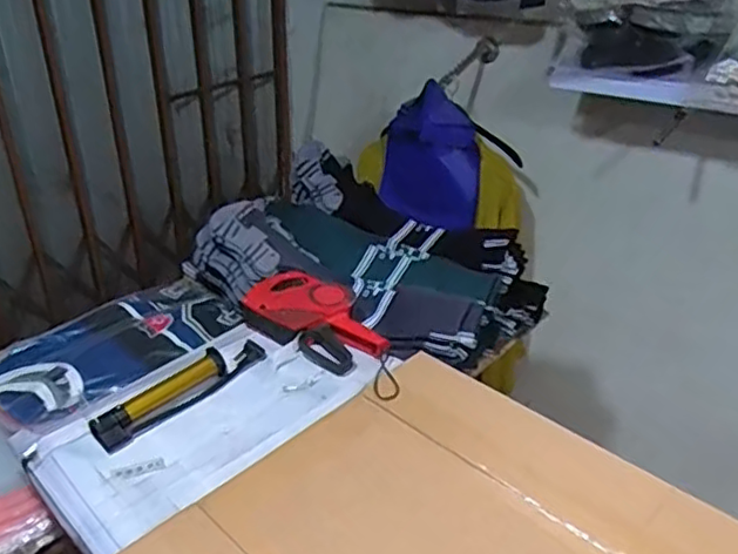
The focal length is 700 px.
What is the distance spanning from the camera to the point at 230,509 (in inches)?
29.12

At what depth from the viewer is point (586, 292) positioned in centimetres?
186.7

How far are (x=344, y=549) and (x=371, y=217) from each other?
0.903m

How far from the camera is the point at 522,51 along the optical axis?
179.9 centimetres

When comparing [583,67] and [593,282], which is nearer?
[583,67]

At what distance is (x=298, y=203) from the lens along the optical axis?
1400 mm

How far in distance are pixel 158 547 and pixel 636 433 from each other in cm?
150.3

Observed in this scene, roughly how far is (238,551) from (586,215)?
1353 mm

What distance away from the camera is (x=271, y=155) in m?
2.467

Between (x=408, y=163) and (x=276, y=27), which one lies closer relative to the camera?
(x=408, y=163)

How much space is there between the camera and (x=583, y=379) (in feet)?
6.319

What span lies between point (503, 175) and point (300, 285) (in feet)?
2.598

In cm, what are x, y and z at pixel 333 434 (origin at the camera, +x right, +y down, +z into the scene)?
(-4.3, 19.2, 84.9)

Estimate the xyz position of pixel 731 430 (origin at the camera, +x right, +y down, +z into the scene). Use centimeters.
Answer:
(88.5, 37.5, 176.3)

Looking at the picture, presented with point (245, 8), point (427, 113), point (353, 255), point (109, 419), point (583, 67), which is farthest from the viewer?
point (245, 8)

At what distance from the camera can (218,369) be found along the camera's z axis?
0.935 m

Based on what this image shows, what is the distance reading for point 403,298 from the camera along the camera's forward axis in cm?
110.0

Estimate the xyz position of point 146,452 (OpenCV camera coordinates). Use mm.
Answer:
(-265, 208, 814)

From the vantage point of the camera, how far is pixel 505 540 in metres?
0.700

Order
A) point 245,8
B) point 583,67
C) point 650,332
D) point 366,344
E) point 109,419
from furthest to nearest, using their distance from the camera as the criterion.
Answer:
1. point 245,8
2. point 650,332
3. point 583,67
4. point 366,344
5. point 109,419

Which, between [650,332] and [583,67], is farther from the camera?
[650,332]

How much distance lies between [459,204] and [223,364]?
92.6 cm

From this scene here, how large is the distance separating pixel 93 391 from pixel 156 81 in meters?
1.348
